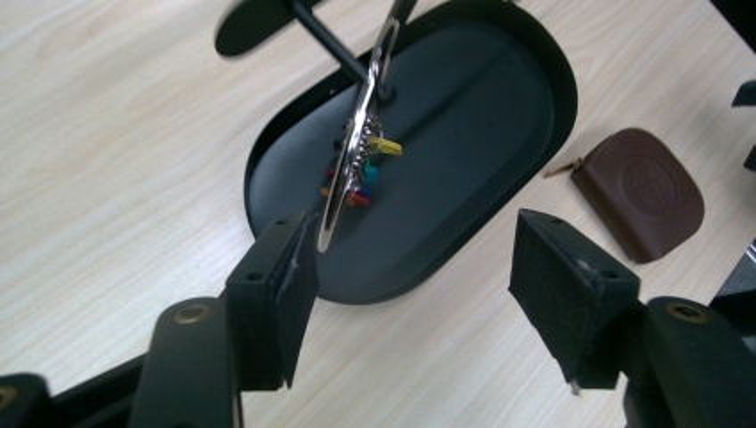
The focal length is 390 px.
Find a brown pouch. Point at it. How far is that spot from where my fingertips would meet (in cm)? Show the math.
Where the fingertips would meet: at (411, 239), depth ≈ 11.4 cm
Brown pouch: at (637, 184), depth ≈ 32.2 cm
Ahead = object depth − fingertip depth = 32.2 − 11.4 = 20.8 cm
Right of the fingertips ≈ 20.8 cm
Down from the fingertips ≈ -3.2 cm
Straight-line distance = √(ahead² + right² + down²) = √(20.8² + 20.8² + (-3.2)²) = 29.6 cm
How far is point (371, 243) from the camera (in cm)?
28.7
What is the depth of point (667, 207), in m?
0.322
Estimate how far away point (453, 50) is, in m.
0.330
